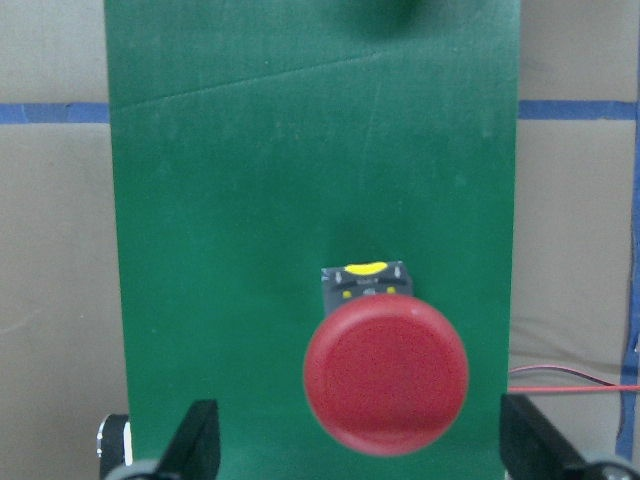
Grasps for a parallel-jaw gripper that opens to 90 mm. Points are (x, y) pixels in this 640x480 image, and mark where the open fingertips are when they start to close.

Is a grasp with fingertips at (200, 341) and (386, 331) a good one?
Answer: No

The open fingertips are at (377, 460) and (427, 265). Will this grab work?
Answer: Yes

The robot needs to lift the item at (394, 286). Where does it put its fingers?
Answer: [[278, 395], [475, 311]]

